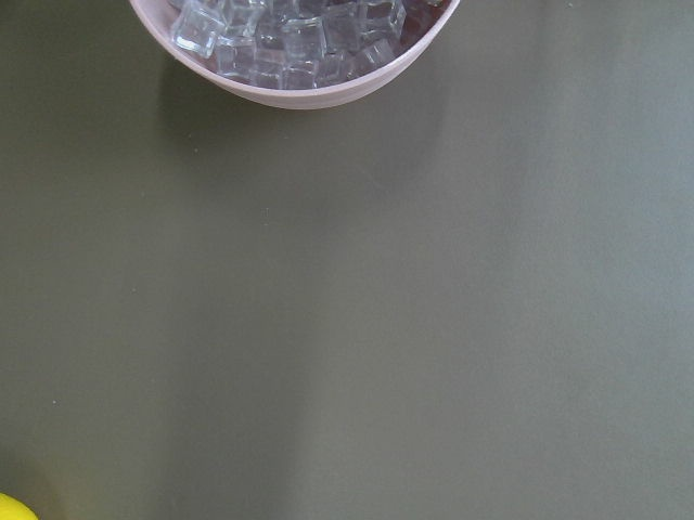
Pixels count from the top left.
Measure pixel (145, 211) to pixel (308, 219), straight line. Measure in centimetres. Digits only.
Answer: 11.6
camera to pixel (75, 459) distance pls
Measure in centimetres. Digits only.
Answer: 34.4
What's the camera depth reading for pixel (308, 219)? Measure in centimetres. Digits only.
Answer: 35.0
